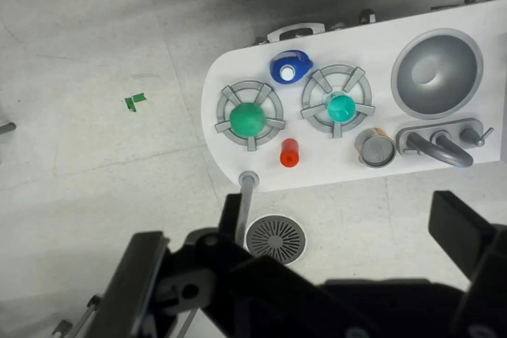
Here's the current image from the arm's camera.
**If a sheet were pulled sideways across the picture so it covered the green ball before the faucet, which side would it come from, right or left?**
left

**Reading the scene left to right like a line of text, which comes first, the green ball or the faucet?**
the green ball

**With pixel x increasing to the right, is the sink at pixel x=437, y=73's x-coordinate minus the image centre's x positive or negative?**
positive

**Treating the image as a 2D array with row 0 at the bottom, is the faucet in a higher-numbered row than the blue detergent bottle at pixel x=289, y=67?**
no

